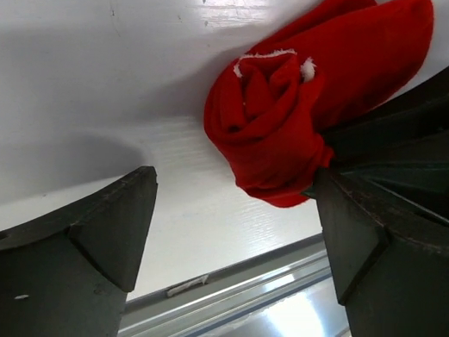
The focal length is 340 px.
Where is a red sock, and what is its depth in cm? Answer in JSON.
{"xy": [340, 60], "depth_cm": 14.3}
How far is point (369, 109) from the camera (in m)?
0.166
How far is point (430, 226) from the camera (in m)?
0.080
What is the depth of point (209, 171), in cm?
17.6
